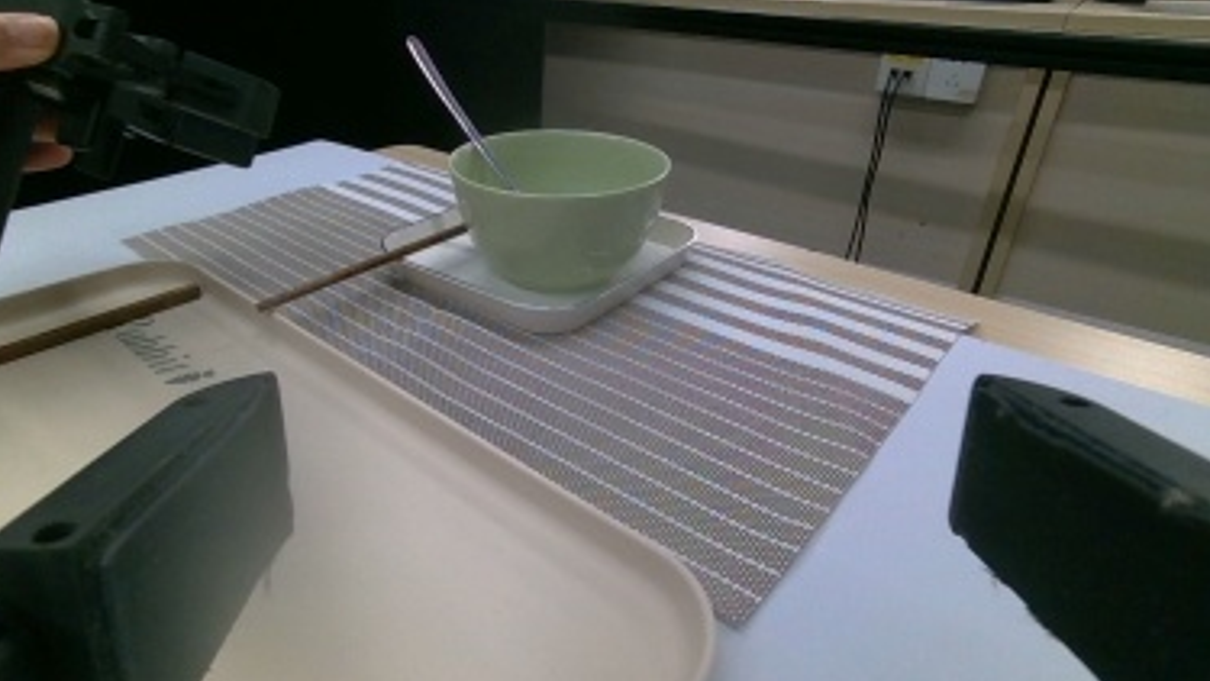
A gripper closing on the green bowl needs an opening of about 99 millimeters.
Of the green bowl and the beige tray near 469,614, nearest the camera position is the beige tray.
